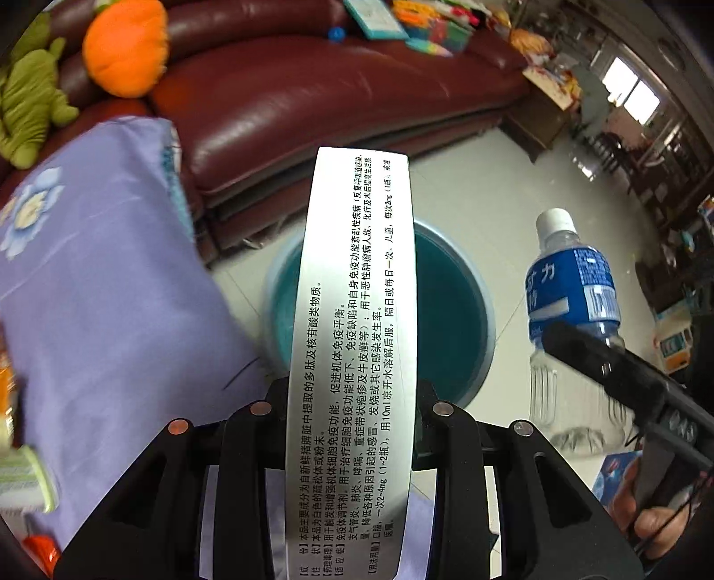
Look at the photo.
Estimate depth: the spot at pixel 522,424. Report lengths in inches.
Around 2.4 inches.
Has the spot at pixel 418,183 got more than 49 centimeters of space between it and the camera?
Yes.
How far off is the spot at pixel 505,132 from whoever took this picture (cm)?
Close to 137.2 centimeters.
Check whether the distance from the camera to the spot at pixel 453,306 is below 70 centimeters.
Yes.
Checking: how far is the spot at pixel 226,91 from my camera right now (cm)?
Somewhere near 36.9 centimeters.
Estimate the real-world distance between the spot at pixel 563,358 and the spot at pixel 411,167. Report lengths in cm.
~100.5 centimeters
